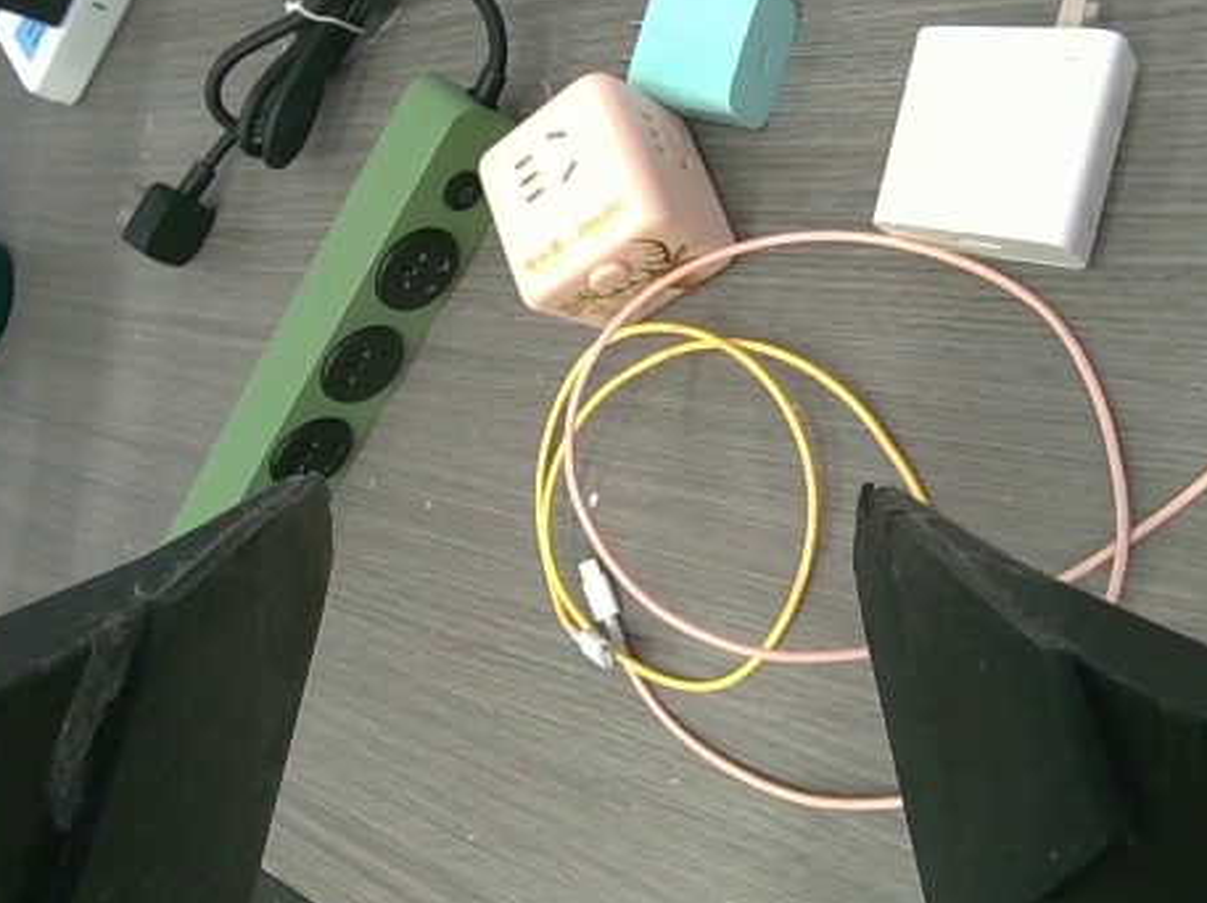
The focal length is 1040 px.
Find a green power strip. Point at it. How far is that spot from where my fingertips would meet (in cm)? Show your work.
Where the fingertips would meet: at (584, 504), depth ≈ 14.9 cm
Green power strip: at (408, 228), depth ≈ 38.0 cm
Ahead = object depth - fingertip depth = 38.0 - 14.9 = 23.1 cm
Right of the fingertips ≈ -6.9 cm
Down from the fingertips ≈ -7.3 cm
Distance = sqrt(ahead^2 + right^2 + down^2) = sqrt(23.1^2 + (-6.9)^2 + (-7.3)^2) = 25.2 cm
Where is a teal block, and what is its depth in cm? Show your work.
Location: (714, 48)
Opposite edges: (642, 28), (785, 66)
Size in the image = sqrt((785 - 642)^2 + (66 - 28)^2) = 148 px
Actual size ≈ 4.8 cm
Depth = focal length * actual size / size in the image = 1040 * 4.8 / 148 = 33.7 cm
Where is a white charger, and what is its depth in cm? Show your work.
Location: (1012, 114)
Opposite edges: (907, 89), (1117, 142)
Size in the image = sqrt((1117 - 907)^2 + (142 - 89)^2) = 217 px
Actual size ≈ 5.5 cm
Depth = focal length * actual size / size in the image = 1040 * 5.5 / 217 = 26.4 cm
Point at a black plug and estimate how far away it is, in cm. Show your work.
Location: (167, 228)
Opposite edges: (150, 258), (188, 194)
Size in the image = sqrt((188 - 150)^2 + (258 - 194)^2) = 74 px
Actual size ≈ 3.6 cm
Depth = focal length * actual size / size in the image = 1040 * 3.6 / 74 = 50.6 cm
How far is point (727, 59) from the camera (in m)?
0.320
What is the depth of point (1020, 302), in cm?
28.8
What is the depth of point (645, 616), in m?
0.347
